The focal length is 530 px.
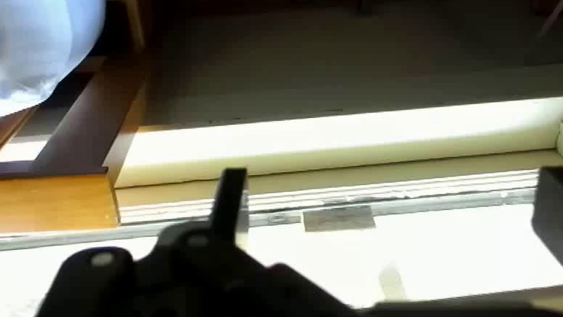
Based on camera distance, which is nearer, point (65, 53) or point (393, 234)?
point (65, 53)

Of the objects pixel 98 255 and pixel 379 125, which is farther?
pixel 379 125

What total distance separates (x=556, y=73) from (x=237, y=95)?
1.571ft

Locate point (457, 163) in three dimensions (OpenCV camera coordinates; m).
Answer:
(0.260, 0.007, 0.787)

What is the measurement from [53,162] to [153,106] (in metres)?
0.28

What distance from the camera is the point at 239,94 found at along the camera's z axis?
2.717 ft

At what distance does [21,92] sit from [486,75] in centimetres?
63.6

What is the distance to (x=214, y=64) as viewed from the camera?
998mm

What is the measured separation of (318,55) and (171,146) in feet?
1.27

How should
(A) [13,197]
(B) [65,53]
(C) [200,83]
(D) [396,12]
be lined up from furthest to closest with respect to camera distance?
(D) [396,12] → (C) [200,83] → (B) [65,53] → (A) [13,197]

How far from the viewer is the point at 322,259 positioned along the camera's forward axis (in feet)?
2.45

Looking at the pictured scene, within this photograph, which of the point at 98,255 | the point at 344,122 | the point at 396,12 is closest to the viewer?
the point at 98,255

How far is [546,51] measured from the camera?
874mm

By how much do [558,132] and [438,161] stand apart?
0.556 feet

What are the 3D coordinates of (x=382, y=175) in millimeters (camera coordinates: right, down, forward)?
(148, 25, 781)

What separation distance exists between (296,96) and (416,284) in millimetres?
310

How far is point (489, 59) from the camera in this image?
0.91 meters

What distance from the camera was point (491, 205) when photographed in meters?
0.80

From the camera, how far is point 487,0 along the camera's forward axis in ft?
4.09

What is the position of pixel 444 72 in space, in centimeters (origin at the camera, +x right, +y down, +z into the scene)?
(26.9, -14.2, 86.6)

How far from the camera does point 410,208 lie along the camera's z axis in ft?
2.61

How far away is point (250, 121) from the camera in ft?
2.39

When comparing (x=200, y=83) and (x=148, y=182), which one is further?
(x=200, y=83)
